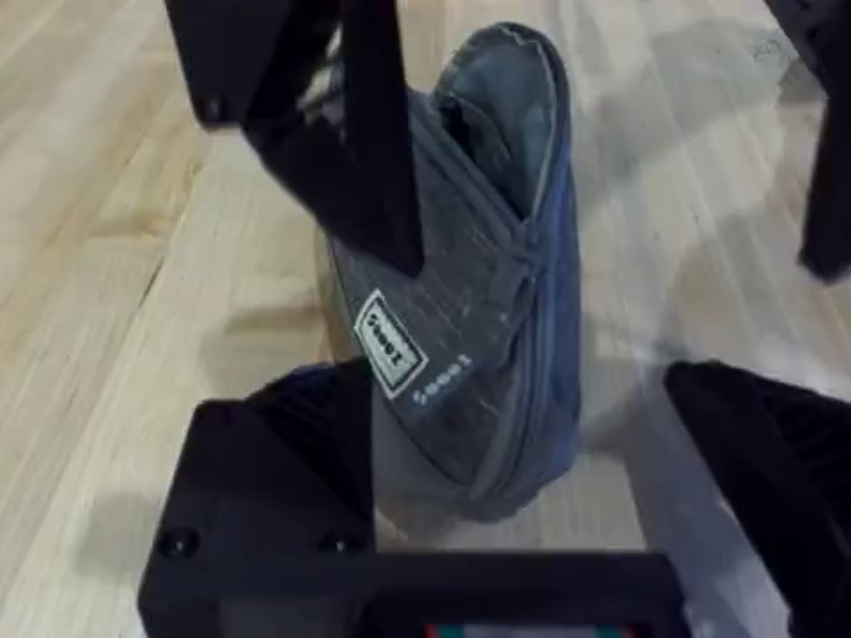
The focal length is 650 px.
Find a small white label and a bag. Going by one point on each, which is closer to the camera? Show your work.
Small white label: at (398, 357), depth ≈ 21.8 cm
Bag: at (463, 330), depth ≈ 19.7 cm
Depths: 19.7 < 21.8
Closer to the camera: bag
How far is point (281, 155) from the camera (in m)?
0.150
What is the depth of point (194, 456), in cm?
14.4
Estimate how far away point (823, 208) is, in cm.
13.3
